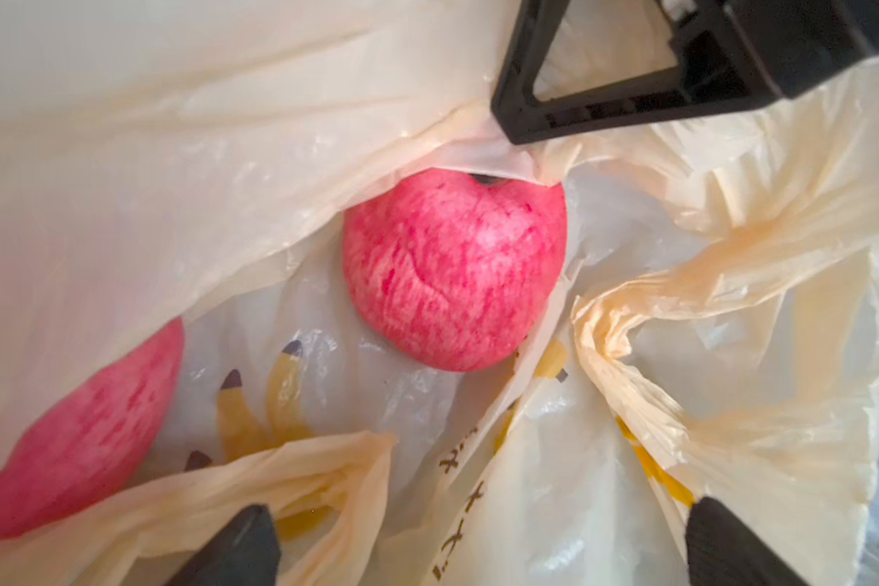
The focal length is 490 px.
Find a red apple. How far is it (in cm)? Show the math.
Location: (454, 248)
Edge pixels: (342, 256), (554, 285)
Size in the image = √((554 - 342)² + (285 - 256)²) = 214 px
Real size ≈ 6.4 cm
Distance = focal length · real size / size in the image = 490 · 6.4 / 214 = 14.7 cm
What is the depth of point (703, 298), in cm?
14.4
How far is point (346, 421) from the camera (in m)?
0.162
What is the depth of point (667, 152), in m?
0.121
